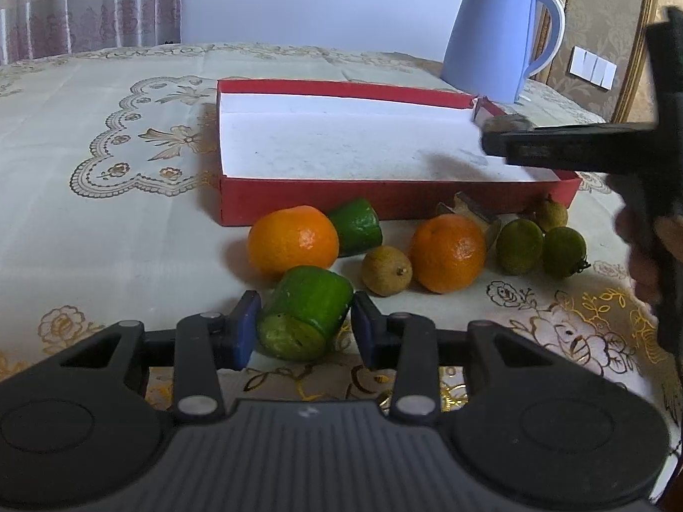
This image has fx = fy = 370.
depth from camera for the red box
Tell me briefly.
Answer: Depth: 318 mm.
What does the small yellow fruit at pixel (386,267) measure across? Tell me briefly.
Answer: 26 mm or so.
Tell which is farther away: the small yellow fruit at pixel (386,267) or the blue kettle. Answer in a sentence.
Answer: The farther one is the blue kettle.
